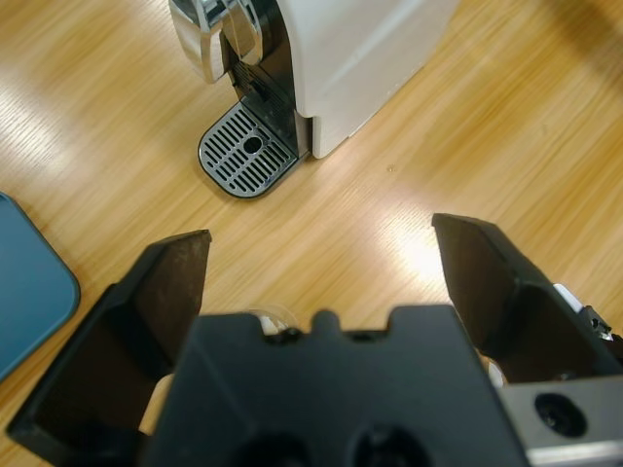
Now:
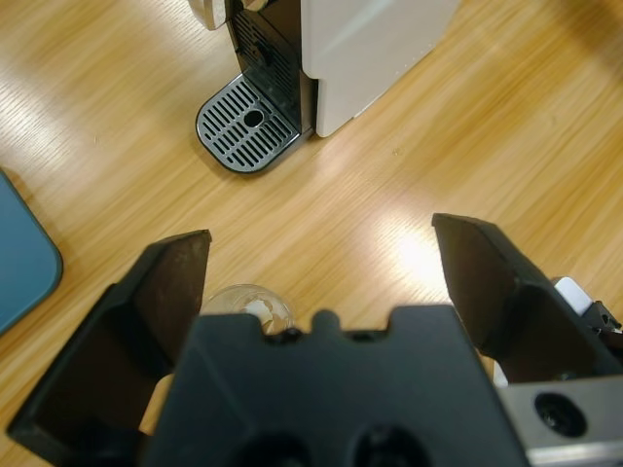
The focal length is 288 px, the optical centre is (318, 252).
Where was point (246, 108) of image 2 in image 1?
[245, 135]
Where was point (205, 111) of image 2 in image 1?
[207, 140]
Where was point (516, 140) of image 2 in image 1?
[507, 151]
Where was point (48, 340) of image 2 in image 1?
hidden
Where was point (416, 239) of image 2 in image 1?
[415, 248]
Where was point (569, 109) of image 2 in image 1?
[560, 117]
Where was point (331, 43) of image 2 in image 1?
[323, 86]
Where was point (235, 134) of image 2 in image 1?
[235, 161]
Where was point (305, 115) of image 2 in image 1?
[301, 142]
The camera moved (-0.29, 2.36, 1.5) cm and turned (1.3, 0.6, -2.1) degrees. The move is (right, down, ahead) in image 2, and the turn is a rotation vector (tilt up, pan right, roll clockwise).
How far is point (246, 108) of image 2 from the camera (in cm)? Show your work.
Match in image 1: (245, 135)
Lens distortion: small
Without the rotation = (245, 135) rotated by (-1.3, -0.6, 2.1) degrees = (247, 140)
Shift in y = 140 - 108 = 32 px
Pixels from centre = 140 - 252 = -112 px
Depth = (focal length · move down - pixels from centre · move ahead) / shift = (288 · 2.36 - (-112) · 1.5) / 32 = (679.68 - (-168)) / 32 = 847.68 / 32 = 26.5 cm
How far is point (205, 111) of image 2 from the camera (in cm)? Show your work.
Match in image 1: (207, 140)
Lens distortion: small
Without the rotation = (207, 140) rotated by (-1.3, -0.6, 2.1) degrees = (209, 143)
Shift in y = 143 - 111 = 32 px
Pixels from centre = 143 - 252 = -109 px
Depth = (focal length · move down - pixels from centre · move ahead) / shift = (288 · 2.36 - (-109) · 1.5) / 32 = (679.68 - (-163.5)) / 32 = 843.18 / 32 = 26.3 cm
